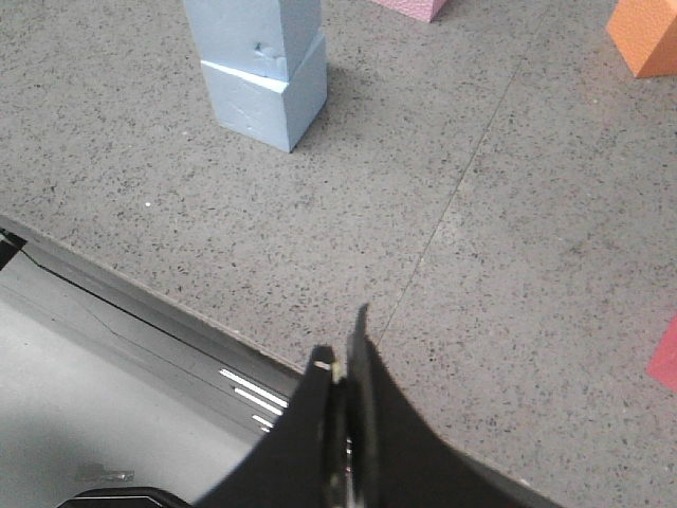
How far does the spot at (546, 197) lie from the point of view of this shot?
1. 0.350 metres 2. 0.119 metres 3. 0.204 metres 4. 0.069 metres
1
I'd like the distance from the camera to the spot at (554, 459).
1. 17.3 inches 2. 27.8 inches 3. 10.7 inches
3
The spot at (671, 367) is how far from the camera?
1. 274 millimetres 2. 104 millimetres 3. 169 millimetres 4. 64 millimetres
1
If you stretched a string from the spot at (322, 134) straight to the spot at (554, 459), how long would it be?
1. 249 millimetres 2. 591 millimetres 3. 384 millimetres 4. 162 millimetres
1
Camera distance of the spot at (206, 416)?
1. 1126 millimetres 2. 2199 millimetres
1
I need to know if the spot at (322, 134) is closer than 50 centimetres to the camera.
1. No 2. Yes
2
